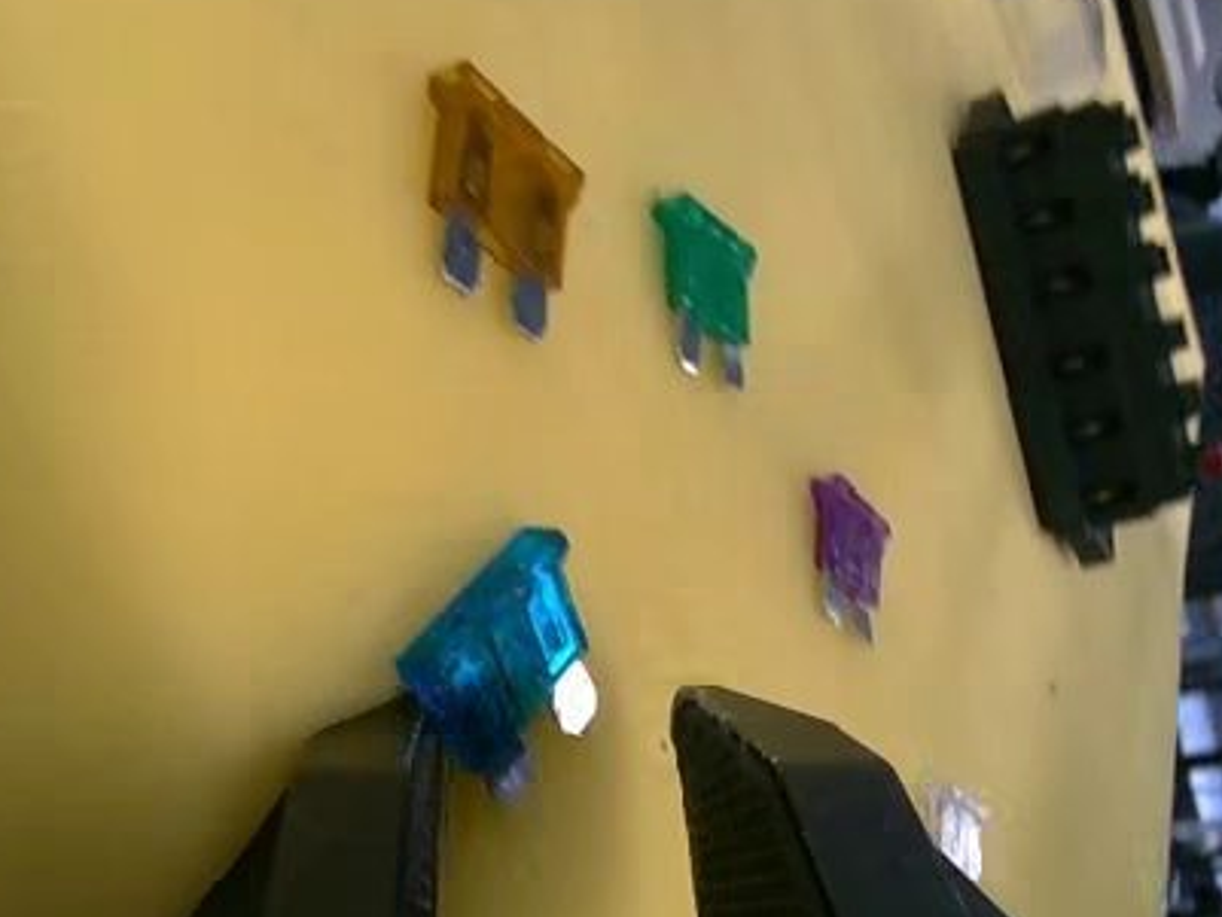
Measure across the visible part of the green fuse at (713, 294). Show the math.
Real span ≈ 2.1 cm
Edge pixels: (699, 203), (727, 377)
Span in pixels = √((727 − 699)² + (377 − 203)²) = 176 px
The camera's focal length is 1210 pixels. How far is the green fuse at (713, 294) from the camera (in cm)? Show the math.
Distance from the camera = focal length × real span / span in pixels = 1210 × 2.1 / 176 = 14.4 cm
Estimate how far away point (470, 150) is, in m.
0.11
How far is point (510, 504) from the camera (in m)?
0.11
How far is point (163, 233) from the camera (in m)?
0.09
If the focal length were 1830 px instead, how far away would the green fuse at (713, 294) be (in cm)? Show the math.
Distance from the camera = focal length × real span / span in pixels = 1830 × 2.1 / 176 = 21.8 cm
